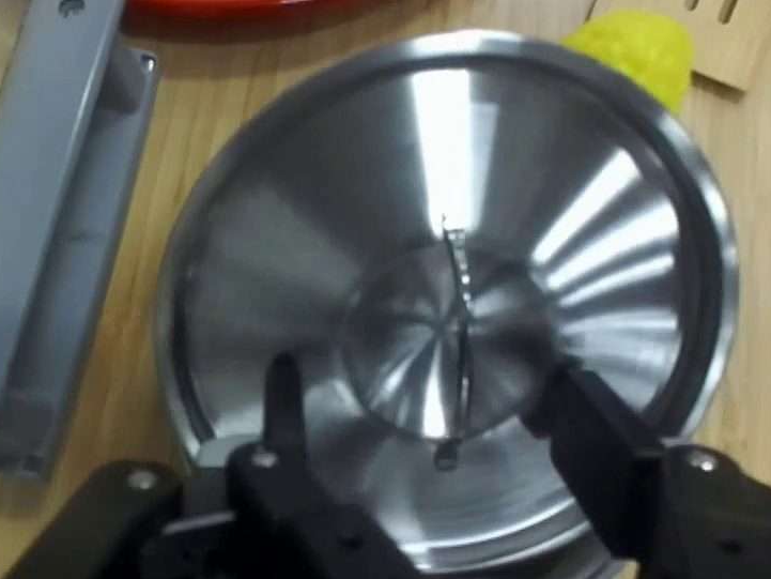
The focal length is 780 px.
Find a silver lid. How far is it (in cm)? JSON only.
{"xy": [400, 221], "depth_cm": 16.2}
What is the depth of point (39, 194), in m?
0.182
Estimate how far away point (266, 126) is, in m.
0.163
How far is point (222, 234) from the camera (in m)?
0.166
